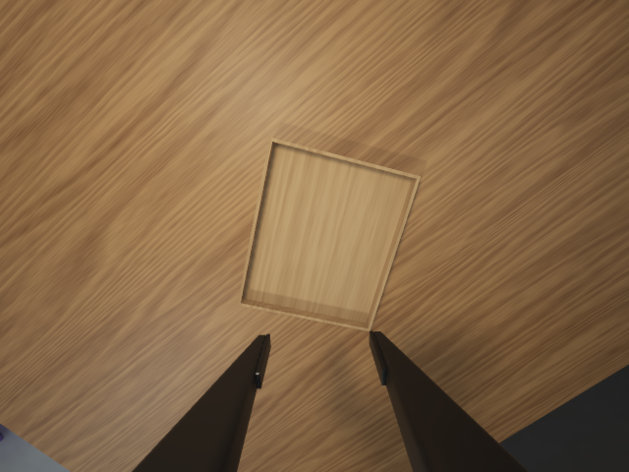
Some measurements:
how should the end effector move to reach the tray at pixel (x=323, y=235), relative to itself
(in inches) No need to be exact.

Right by 0 in, up by 0 in, forward by 8 in.

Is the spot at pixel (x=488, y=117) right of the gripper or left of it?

Right.

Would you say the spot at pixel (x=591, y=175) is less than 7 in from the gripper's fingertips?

No.

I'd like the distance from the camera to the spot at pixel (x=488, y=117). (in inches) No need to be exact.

12 in.

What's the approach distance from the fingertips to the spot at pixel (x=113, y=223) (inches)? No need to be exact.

7 in.

